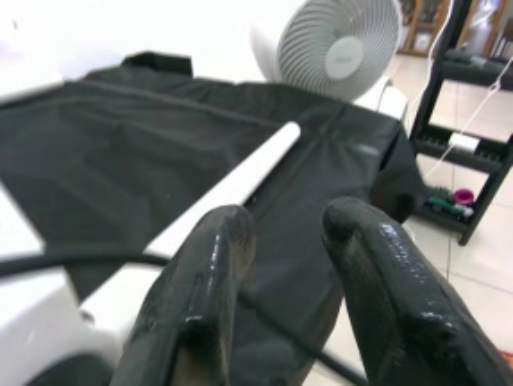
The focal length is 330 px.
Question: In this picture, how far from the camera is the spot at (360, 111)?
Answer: 56.3 cm

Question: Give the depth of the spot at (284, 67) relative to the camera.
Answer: 60.8 cm

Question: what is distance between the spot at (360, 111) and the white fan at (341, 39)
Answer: 14.3 cm

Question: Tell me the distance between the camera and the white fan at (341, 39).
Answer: 59.0 cm

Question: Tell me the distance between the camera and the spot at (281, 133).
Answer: 43.9 cm

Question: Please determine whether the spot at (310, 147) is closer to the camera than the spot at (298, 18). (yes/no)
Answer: yes

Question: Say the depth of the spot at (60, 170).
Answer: 37.8 cm

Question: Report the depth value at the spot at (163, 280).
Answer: 6.8 cm

